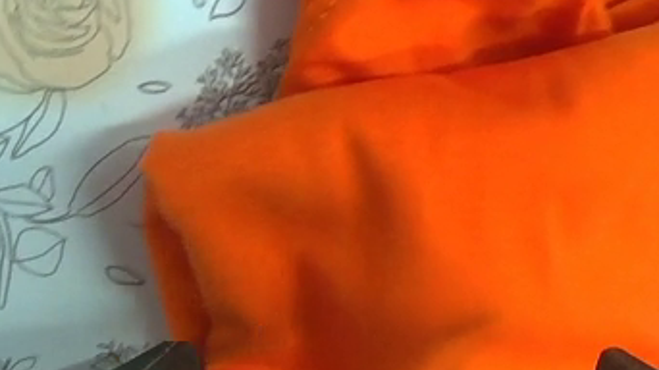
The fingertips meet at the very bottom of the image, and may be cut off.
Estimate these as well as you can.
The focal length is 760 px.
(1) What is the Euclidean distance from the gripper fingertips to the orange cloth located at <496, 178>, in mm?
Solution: Something like 44mm.
